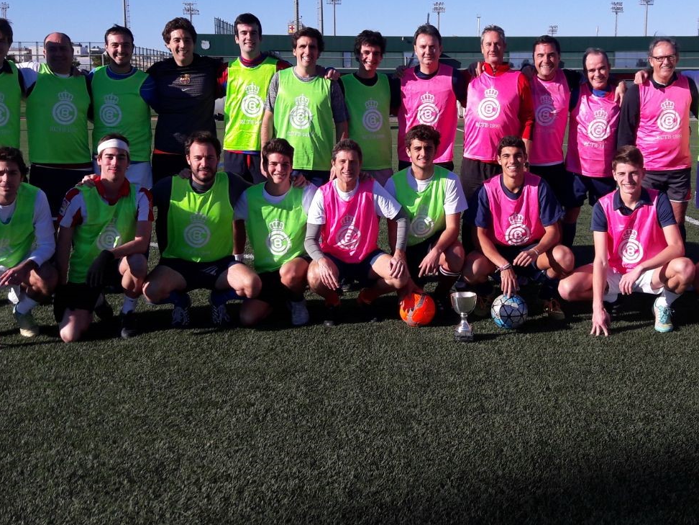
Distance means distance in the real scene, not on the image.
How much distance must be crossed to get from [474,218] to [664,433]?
2.15 meters

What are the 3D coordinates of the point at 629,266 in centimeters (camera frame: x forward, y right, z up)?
(472, 167, -2)

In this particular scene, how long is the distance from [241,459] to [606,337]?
229 centimetres

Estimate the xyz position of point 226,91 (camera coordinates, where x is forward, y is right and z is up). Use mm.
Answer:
(5617, -843, 1183)

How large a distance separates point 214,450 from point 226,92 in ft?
10.2

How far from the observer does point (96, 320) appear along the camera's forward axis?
16.3ft

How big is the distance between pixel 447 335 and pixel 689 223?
4366 mm

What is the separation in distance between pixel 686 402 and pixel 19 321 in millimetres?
3539

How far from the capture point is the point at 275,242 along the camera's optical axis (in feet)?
16.1

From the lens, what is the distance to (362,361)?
4121mm

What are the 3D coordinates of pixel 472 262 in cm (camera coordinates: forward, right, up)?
(502, 77, 0)

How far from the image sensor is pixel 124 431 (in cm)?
339

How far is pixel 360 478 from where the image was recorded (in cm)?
293

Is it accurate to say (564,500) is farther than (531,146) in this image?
No

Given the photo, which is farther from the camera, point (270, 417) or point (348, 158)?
point (348, 158)

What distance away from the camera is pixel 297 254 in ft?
16.0

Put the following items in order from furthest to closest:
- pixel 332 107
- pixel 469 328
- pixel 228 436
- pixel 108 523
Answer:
pixel 332 107, pixel 469 328, pixel 228 436, pixel 108 523

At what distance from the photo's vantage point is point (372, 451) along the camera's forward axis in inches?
124

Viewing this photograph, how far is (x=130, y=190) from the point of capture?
4.88 metres

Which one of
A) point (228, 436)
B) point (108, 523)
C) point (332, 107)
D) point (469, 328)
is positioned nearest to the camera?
point (108, 523)

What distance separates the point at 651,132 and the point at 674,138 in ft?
0.52

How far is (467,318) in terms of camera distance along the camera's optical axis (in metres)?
4.68

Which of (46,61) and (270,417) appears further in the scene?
(46,61)
